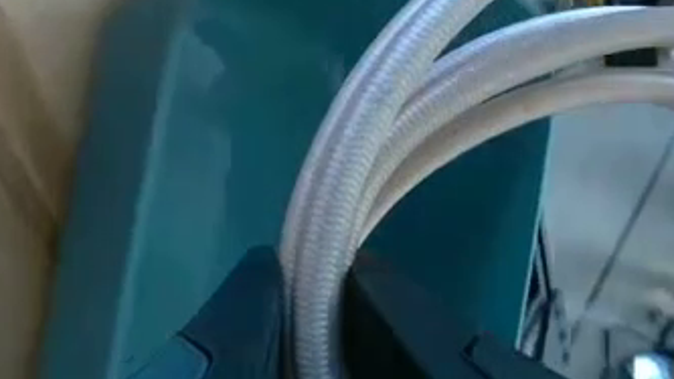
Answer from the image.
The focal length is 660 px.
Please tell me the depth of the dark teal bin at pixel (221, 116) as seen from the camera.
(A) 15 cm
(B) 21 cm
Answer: (B) 21 cm
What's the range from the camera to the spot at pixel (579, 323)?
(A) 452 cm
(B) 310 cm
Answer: (B) 310 cm
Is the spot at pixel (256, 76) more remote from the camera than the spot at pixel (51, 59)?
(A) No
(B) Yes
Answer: (B) Yes
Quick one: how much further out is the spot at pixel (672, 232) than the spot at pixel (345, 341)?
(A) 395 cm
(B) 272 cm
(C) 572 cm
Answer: (A) 395 cm
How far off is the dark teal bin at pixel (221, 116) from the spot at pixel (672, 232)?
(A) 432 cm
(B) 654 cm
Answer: (A) 432 cm
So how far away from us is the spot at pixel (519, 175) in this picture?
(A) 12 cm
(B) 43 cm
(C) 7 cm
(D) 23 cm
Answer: (D) 23 cm
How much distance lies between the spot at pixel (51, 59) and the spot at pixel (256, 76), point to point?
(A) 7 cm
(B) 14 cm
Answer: (A) 7 cm
